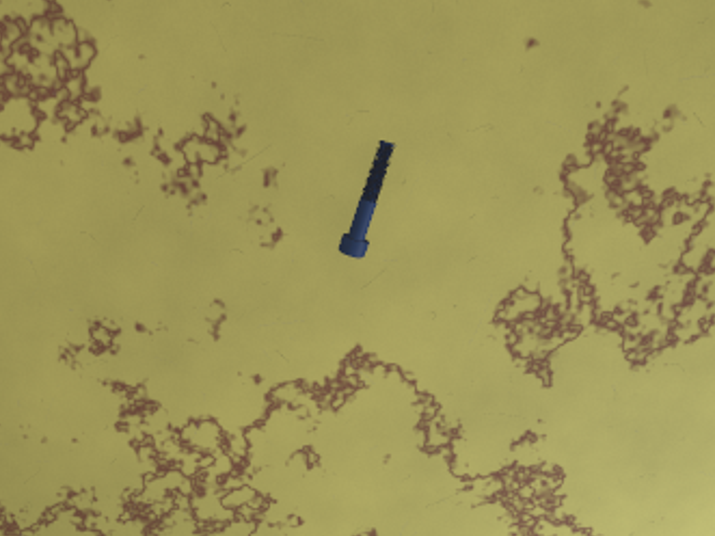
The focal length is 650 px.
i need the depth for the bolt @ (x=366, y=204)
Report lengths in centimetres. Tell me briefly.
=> 22 cm from the camera.
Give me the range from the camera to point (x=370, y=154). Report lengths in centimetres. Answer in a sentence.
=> It's about 22 cm away.
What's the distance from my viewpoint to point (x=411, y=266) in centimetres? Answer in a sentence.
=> The camera is 23 cm from point (x=411, y=266).
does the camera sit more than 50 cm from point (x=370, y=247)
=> No.
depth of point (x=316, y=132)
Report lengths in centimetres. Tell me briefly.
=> About 22 cm.
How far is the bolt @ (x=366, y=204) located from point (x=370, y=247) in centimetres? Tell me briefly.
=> Around 2 cm, point to point.
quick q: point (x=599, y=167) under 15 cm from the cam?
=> No.
